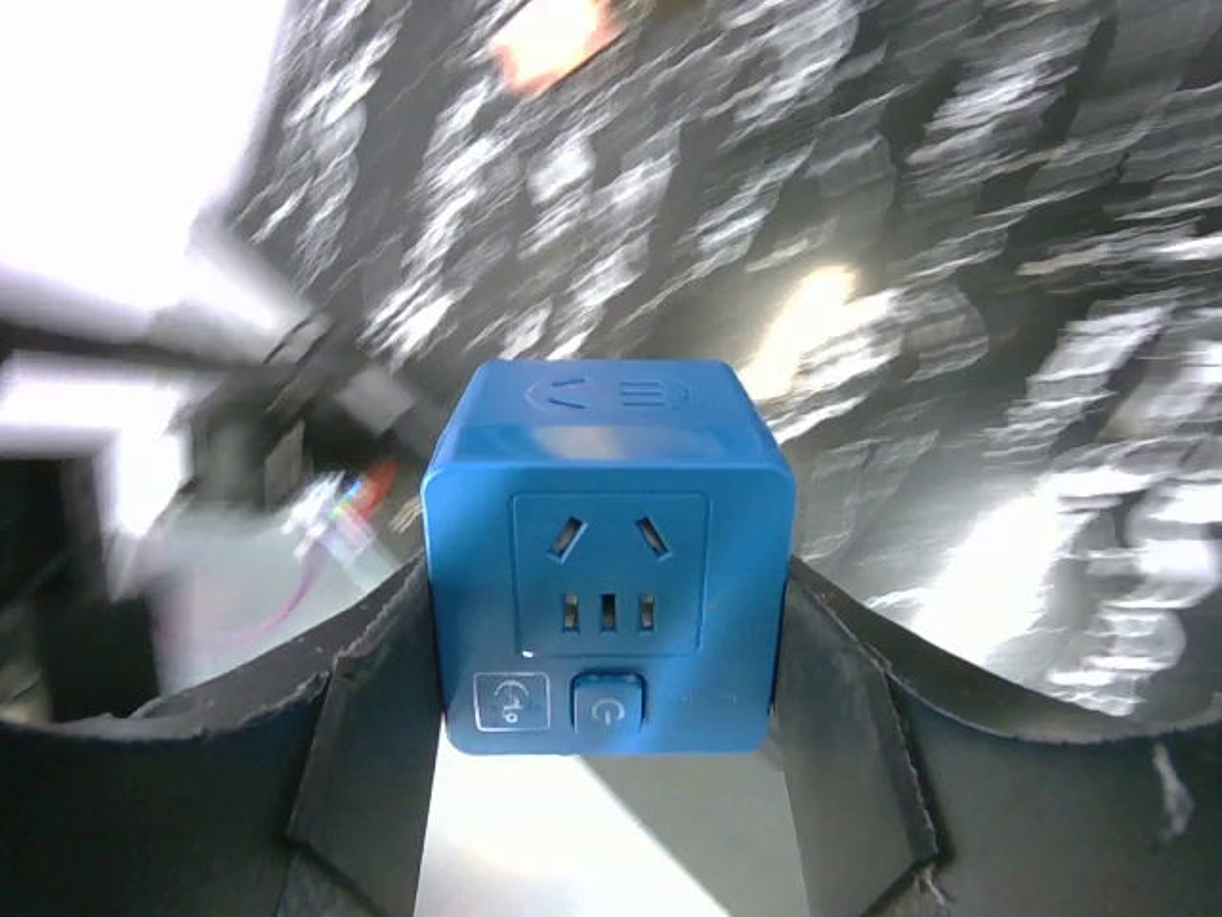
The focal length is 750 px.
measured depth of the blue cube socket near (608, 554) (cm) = 11.8
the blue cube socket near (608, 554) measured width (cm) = 5.8
